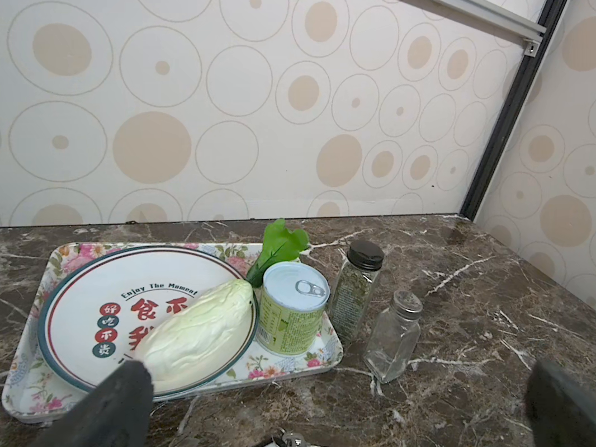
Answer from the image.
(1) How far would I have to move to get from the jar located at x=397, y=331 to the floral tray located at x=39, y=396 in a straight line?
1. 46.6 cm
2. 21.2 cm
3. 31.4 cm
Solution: 3.
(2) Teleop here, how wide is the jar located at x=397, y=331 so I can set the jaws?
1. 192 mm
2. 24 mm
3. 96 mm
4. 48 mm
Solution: 4.
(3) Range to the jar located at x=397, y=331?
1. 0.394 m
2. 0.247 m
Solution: 1.
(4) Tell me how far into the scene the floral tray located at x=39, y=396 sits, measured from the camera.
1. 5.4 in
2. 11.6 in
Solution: 2.
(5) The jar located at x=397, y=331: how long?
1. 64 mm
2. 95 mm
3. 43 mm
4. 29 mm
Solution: 2.
